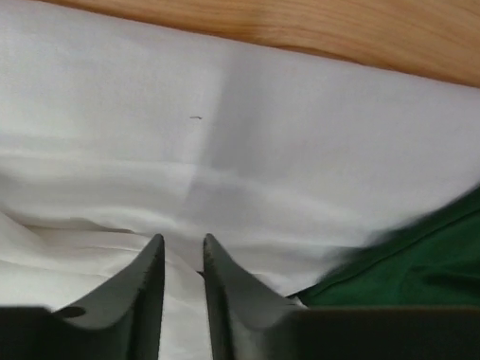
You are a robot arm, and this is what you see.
From the fingertips, how far forward (along the gripper axis) is the green cloth at column 435, row 261? Answer in mm.
6 mm
can u tell if the green cloth at column 435, row 261 is left or right of gripper
right
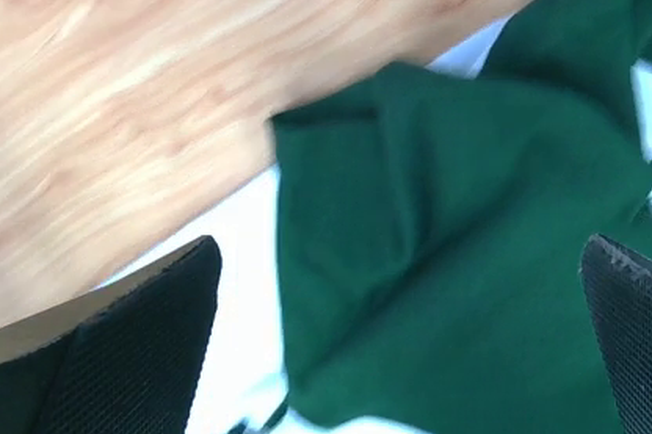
From the fingertips, how far forward (along the gripper axis) is the green cloth at column 442, row 199? Answer in mm.
87 mm
can u tell if the green cloth at column 442, row 199 is left or right of gripper
right
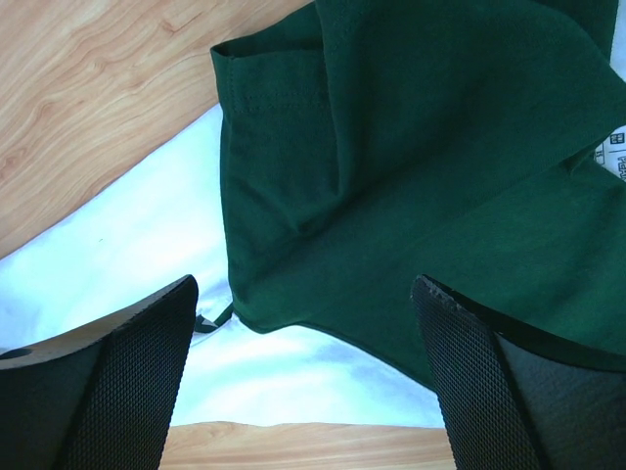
From the fingertips, how far forward (along the gripper axis) is the green cloth at column 407, row 139? Answer in mm.
58 mm
can u tell if the green cloth at column 407, row 139 is left or right of gripper
right
